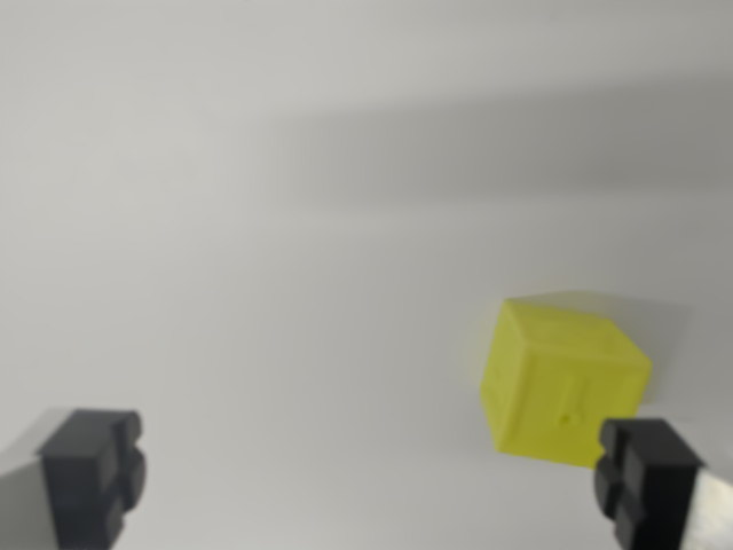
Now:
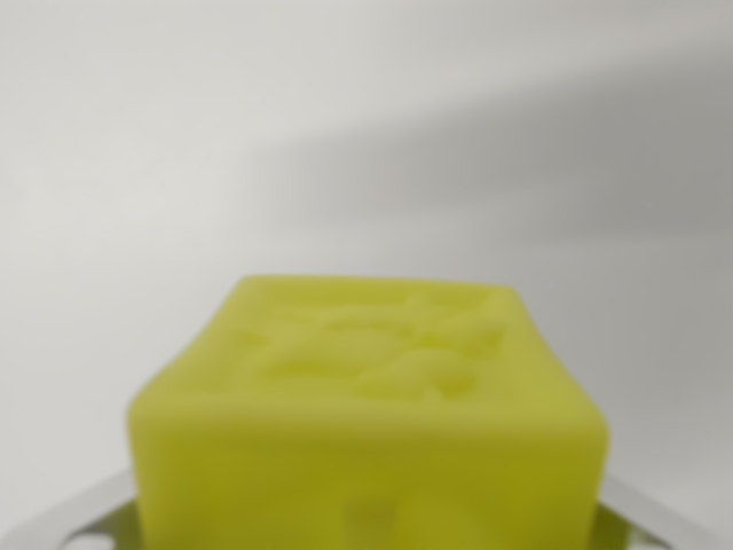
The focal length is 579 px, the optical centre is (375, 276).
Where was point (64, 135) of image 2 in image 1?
[285, 236]
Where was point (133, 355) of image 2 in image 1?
[301, 426]
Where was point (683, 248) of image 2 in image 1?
out of view
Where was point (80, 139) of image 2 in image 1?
[299, 240]
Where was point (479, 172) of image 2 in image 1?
[645, 311]
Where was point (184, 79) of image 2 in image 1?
[403, 203]
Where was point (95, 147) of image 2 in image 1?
[310, 249]
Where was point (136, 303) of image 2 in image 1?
[315, 382]
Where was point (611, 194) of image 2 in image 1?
out of view
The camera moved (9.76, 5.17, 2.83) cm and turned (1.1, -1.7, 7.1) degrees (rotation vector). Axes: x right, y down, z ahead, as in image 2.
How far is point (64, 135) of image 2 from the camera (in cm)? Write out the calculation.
In image 1: (285, 236)
Lens distortion: small
Without the rotation = (285, 236) rotated by (-1.1, 1.7, -7.1) degrees = (299, 258)
Shift in x = 299 - 64 = 235 px
Pixels from centre = 299 - 375 = -76 px
Depth = (focal length × move right - pixels from centre × move ahead) / shift = (579 × 9.76 - (-76) × 2.83) / 235 = (5651.04 - (-215.08)) / 235 = 5866.12 / 235 = 25.0 cm
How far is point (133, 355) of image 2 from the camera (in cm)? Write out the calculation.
In image 1: (301, 426)
Lens distortion: small
Without the rotation = (301, 426) rotated by (-1.1, 1.7, -7.1) degrees = (338, 444)
Shift in x = 338 - 133 = 205 px
Pixels from centre = 338 - 375 = -37 px
Depth = (focal length × move right - pixels from centre × move ahead) / shift = (579 × 9.76 - (-37) × 2.83) / 205 = (5651.04 - (-104.71)) / 205 = 5755.75 / 205 = 28.1 cm
